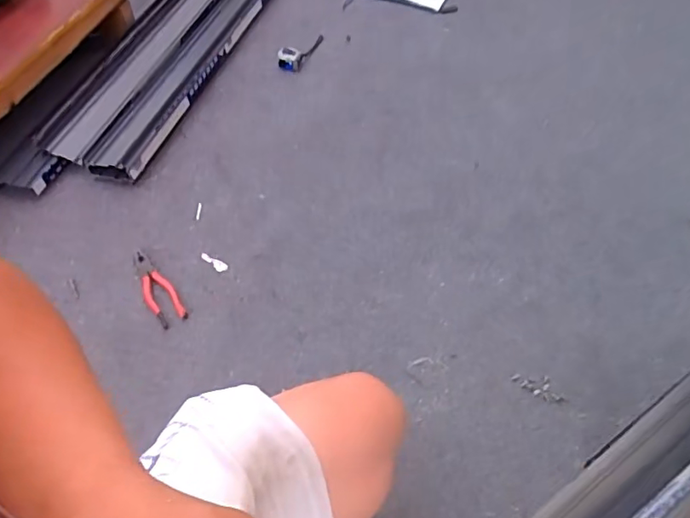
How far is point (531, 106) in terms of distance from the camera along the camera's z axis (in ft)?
4.573

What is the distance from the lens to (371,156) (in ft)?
4.051

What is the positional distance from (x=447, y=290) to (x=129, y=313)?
60.4 cm

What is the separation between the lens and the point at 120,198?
3.810ft

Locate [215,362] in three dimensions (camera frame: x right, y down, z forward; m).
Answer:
(-0.227, 0.182, 0.937)

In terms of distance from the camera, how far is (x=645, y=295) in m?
1.021

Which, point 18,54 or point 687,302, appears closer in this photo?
point 687,302

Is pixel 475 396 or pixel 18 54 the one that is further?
pixel 18 54

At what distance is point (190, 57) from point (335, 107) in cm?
46.4

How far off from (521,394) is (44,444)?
78.8cm

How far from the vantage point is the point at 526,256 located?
1.087 metres

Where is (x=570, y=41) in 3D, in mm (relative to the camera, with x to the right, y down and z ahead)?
(653, -631, 1544)

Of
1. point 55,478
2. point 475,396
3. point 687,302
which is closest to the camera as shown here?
point 55,478

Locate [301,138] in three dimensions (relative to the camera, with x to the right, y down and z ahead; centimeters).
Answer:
(-10.7, -29.3, 129.4)

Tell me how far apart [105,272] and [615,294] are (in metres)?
1.003

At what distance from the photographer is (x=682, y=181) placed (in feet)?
3.961

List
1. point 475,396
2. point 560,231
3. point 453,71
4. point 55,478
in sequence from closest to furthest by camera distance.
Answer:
point 55,478 < point 475,396 < point 560,231 < point 453,71

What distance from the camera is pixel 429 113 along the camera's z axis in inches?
52.95

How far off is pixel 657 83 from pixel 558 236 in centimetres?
69.8

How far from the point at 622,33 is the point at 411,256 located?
1075 millimetres

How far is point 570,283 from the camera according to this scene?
1.044m

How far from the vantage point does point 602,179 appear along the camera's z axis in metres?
1.220

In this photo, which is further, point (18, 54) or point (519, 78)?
point (519, 78)
